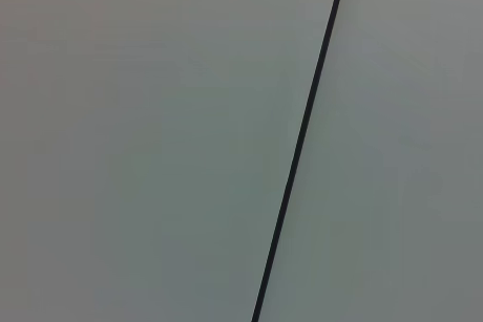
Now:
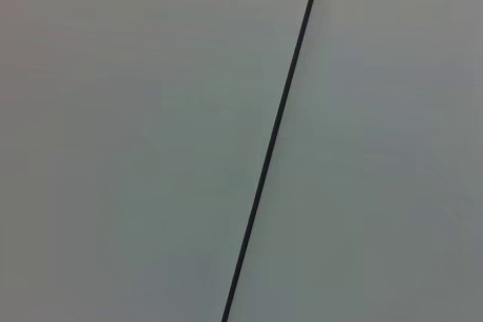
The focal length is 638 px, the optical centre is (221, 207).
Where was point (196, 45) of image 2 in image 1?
[226, 2]
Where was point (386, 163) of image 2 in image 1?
[439, 129]
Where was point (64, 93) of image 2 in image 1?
[83, 58]
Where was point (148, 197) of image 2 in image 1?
[176, 171]
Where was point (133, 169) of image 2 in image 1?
[159, 140]
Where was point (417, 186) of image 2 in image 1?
[473, 154]
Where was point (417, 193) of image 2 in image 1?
[473, 162]
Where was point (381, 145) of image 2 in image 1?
[433, 109]
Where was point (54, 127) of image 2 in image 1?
[72, 95]
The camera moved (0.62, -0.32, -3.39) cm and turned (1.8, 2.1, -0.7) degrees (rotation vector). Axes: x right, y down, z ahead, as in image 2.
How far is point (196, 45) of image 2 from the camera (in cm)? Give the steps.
In image 1: (226, 2)
Lens distortion: small
Without the rotation = (226, 2) rotated by (-1.8, -2.1, 0.7) degrees = (205, 24)
Shift in y = 24 − 45 = -21 px
Pixels from centre = 24 − 207 = -183 px
Depth = (focal length × move down − pixels from centre × move ahead) ÷ shift = (638 × (-0.32) − (-183) × (-3.39)) ÷ (-21) = (-204.16 − 620.37) ÷ (-21) = -824.53 ÷ (-21) = 39.3 cm
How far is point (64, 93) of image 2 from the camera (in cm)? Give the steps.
In image 1: (83, 58)
Lens distortion: small
Without the rotation = (83, 58) rotated by (-1.8, -2.1, 0.7) degrees = (61, 76)
Shift in y = 76 − 93 = -17 px
Pixels from centre = 76 − 207 = -131 px
Depth = (focal length × move down − pixels from centre × move ahead) ÷ shift = (638 × (-0.32) − (-131) × (-3.39)) ÷ (-17) = (-204.16 − 444.09) ÷ (-17) = -648.25 ÷ (-17) = 38.1 cm
